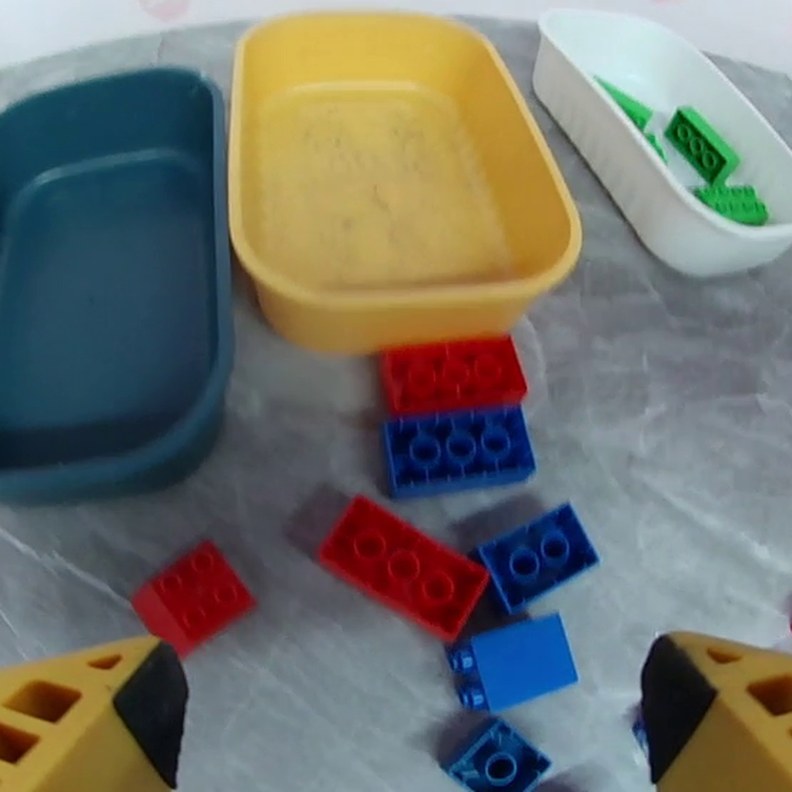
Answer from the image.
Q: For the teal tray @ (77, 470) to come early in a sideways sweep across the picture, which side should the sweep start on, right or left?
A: Left.
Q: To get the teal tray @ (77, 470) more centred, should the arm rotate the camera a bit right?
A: No.
